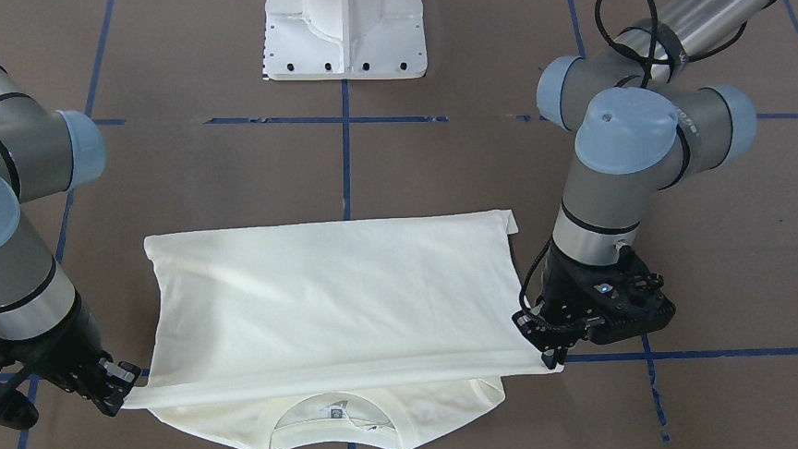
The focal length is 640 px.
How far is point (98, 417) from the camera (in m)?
0.789
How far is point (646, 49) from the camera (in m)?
0.669
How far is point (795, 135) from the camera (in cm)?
102.5
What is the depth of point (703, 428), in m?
0.820
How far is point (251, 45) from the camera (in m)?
1.056
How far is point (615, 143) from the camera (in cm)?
52.0
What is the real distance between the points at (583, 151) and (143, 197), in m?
0.646
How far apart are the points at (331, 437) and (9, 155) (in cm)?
46.1
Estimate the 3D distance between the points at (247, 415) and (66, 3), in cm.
78.7
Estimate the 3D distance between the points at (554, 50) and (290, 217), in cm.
53.8
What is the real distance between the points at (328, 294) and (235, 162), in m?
0.265
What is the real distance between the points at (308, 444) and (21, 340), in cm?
35.8
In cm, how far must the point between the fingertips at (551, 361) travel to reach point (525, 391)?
8.6
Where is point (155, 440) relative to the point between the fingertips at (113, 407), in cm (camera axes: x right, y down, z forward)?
2.0, 5.4, 7.3
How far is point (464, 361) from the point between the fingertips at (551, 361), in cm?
10.6
